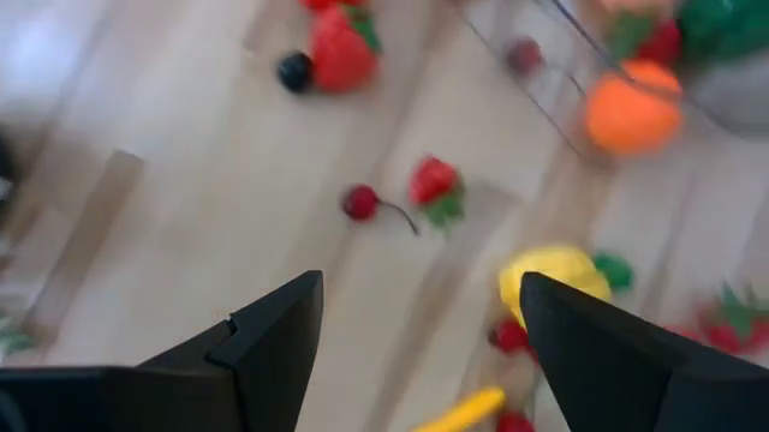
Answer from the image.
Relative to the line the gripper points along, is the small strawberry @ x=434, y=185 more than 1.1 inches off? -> No
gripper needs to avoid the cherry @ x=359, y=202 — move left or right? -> Right
